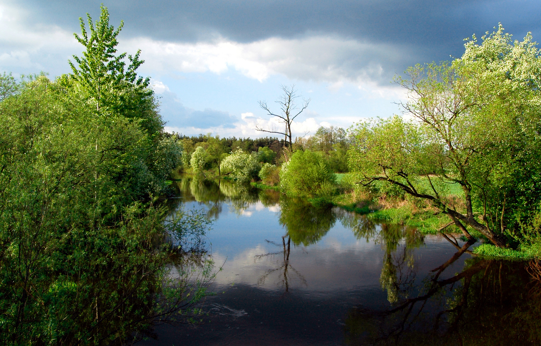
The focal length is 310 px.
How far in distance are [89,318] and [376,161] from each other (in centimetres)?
1170

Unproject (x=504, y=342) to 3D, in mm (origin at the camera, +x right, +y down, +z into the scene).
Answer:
(5503, 3983, 7312)

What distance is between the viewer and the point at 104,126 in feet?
34.3

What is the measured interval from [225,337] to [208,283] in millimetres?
3345

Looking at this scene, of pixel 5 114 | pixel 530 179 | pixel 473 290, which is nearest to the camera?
pixel 5 114

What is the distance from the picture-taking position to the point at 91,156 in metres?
7.30

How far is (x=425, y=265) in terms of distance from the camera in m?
12.6

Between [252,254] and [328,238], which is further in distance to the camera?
[328,238]

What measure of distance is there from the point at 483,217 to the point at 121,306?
47.1 ft

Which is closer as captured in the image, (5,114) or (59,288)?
(59,288)

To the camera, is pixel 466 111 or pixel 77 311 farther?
pixel 466 111

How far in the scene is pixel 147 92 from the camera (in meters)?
22.5

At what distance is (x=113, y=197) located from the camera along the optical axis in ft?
31.3

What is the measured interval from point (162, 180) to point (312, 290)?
16252 mm

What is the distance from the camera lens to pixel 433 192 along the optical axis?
22.3 m

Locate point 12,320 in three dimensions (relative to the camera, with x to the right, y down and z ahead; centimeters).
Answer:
(-371, 212, 448)

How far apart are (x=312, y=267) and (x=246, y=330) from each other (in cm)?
531

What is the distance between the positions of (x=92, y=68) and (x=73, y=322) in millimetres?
11848

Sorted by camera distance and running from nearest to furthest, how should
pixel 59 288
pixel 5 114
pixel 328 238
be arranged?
1. pixel 59 288
2. pixel 5 114
3. pixel 328 238

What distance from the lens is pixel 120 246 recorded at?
999 centimetres

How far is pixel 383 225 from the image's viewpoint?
66.8 ft

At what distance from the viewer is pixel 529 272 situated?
37.0ft

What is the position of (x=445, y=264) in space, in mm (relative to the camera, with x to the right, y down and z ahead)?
(7120, 3726, 12688)
